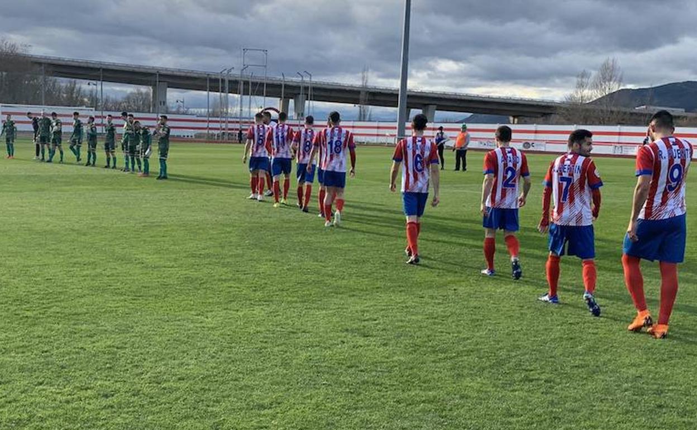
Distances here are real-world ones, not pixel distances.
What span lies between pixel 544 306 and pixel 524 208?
8688 millimetres

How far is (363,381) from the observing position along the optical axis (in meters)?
4.40

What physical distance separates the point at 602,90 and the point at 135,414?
84.2 metres

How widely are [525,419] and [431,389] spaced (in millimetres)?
682

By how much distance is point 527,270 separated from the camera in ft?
27.8

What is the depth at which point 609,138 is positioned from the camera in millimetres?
49281

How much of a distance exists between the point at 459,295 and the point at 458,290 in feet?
0.77

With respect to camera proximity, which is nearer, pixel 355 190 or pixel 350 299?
pixel 350 299

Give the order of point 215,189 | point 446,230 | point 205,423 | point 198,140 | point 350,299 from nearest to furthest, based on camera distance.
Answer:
point 205,423 < point 350,299 < point 446,230 < point 215,189 < point 198,140

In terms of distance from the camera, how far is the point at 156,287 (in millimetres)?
6758

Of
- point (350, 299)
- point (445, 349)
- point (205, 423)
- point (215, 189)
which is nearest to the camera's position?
point (205, 423)

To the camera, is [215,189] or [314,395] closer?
[314,395]

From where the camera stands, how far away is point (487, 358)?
4.94 m

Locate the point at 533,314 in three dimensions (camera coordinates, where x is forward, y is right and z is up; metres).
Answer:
(6.29, 1.88, -1.01)

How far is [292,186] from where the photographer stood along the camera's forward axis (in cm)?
1984

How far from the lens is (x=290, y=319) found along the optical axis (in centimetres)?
581

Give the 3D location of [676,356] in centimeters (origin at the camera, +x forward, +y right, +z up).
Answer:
(519, 275, -119)

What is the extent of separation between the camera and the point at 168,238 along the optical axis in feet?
31.8

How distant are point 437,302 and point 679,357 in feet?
7.69

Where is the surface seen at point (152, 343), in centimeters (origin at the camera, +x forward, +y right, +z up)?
(502, -159, -104)

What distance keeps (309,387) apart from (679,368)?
296 cm

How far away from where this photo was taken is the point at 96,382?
166 inches

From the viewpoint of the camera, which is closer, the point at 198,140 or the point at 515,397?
the point at 515,397
